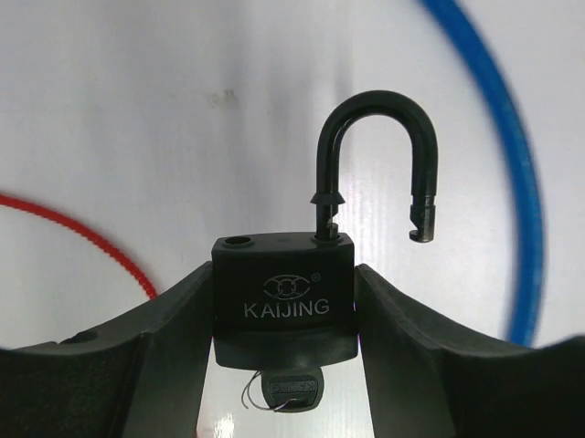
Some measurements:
pixel (222, 351) distance to camera = 13.0 cm
pixel (379, 190)–pixel (345, 196) distance = 1.9 cm
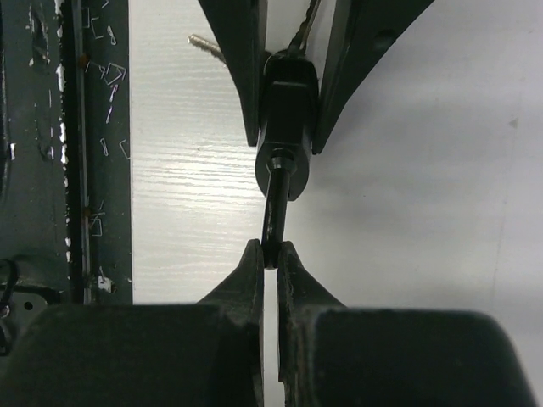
pixel (77, 54) distance to camera = 22.4 cm
pixel (77, 54)–pixel (504, 175) distance = 28.7 cm
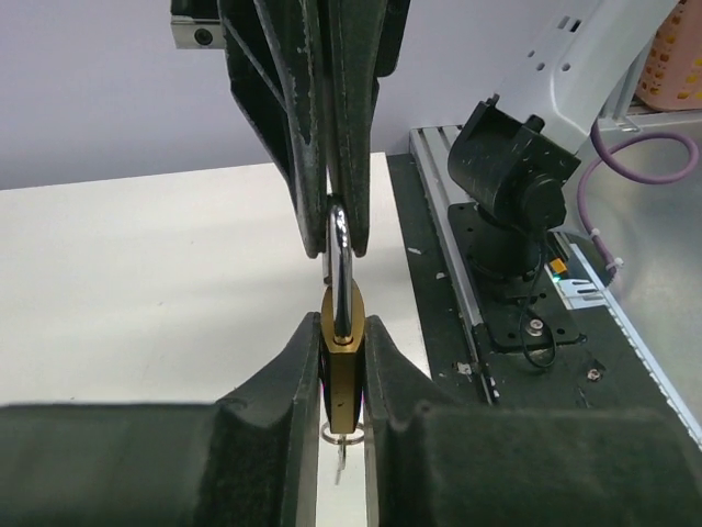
pixel (122, 155) distance to camera = 64.6 cm
pixel (49, 42)–pixel (33, 393) distance = 45.4 cm
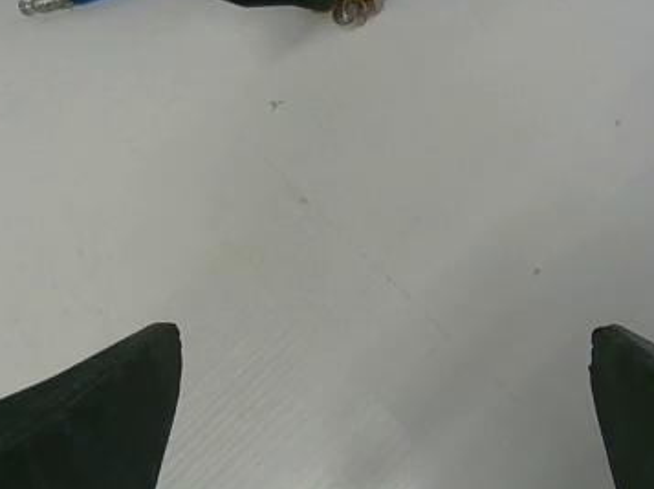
pixel (484, 301) distance to camera = 35.9 cm
pixel (169, 218)–pixel (405, 444) distance = 17.5 cm
